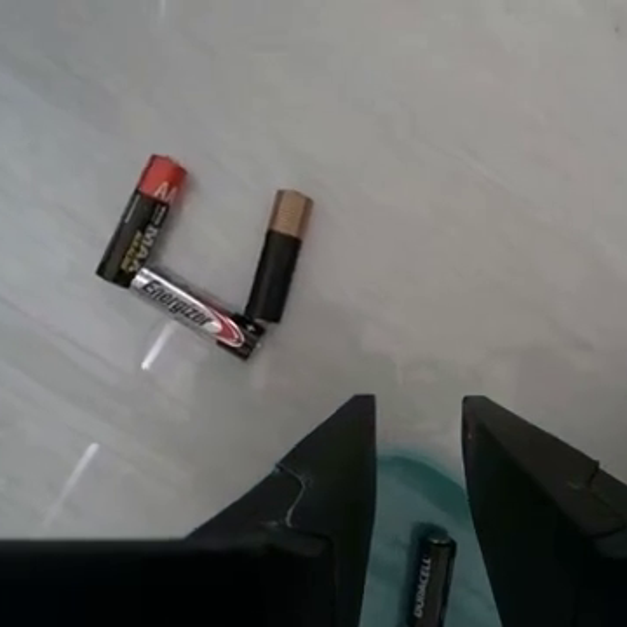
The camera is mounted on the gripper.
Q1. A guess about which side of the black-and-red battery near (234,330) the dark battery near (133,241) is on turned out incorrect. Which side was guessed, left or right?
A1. right

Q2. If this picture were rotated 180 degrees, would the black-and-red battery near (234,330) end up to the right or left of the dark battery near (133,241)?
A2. left

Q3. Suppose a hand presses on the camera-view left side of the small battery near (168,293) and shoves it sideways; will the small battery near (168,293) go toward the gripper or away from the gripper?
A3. toward the gripper

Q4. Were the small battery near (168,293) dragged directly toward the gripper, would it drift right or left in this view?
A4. right

